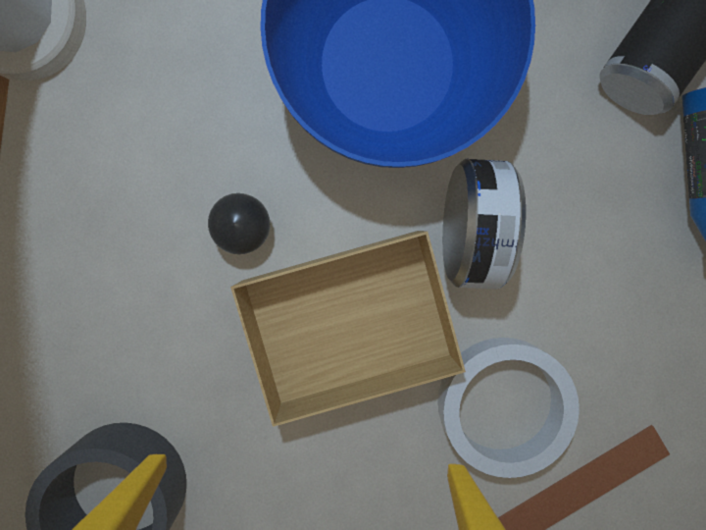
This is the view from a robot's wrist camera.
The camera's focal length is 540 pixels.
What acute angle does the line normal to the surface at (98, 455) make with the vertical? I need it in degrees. 0
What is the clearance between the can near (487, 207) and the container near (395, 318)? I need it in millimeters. 6
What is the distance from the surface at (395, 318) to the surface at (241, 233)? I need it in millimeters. 131
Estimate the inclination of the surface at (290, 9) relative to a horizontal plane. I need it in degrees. 68
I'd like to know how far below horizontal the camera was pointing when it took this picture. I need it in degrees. 86
